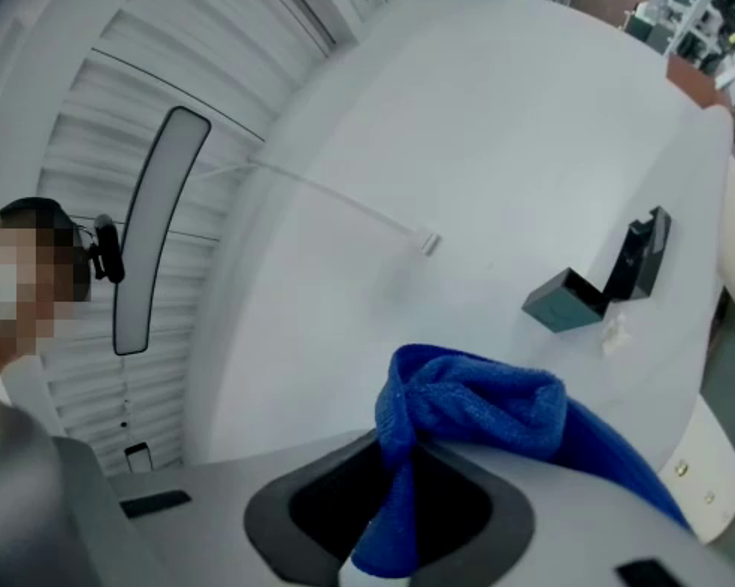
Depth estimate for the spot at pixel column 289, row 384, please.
roughly 43.7 inches
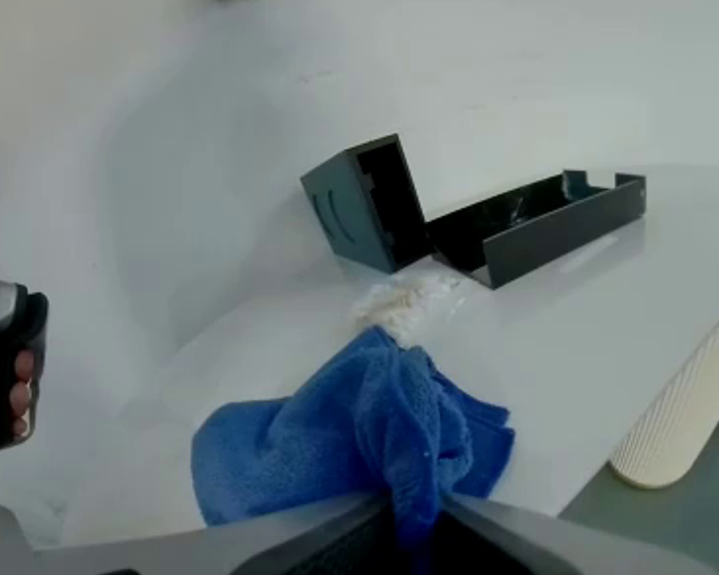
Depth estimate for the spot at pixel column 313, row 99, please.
roughly 20.0 inches
